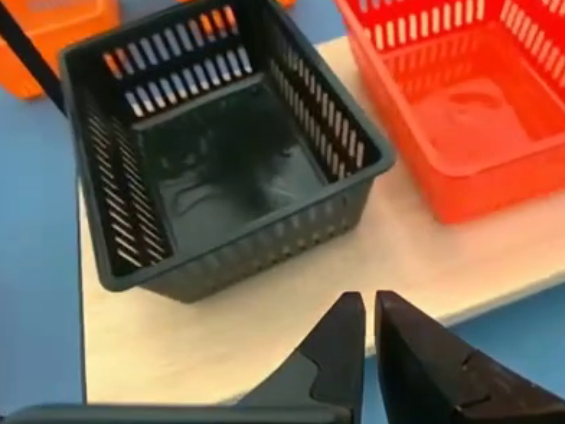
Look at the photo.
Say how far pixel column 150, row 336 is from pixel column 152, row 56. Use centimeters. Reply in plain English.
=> Just about 14.3 cm.
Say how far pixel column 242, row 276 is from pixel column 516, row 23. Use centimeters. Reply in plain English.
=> Just about 20.4 cm.
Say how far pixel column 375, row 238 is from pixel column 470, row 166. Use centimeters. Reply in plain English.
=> Just about 6.2 cm.
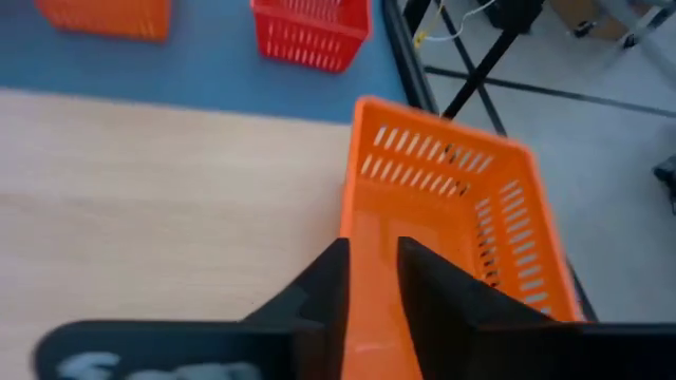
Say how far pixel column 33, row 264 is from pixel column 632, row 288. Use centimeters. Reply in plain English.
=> Just about 190.3 cm.
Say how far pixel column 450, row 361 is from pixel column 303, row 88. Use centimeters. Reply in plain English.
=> Just about 29.9 cm.
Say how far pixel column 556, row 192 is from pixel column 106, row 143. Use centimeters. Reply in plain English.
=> Just about 187.1 cm.
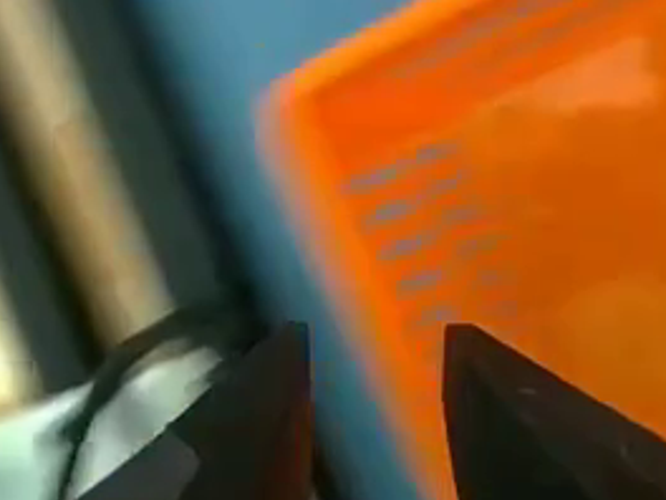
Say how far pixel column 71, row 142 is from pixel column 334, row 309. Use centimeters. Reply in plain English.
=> Just about 8.3 cm.
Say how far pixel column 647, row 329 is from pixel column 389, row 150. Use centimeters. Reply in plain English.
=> Just about 6.4 cm.
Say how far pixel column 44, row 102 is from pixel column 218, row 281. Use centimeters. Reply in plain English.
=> Just about 6.9 cm.
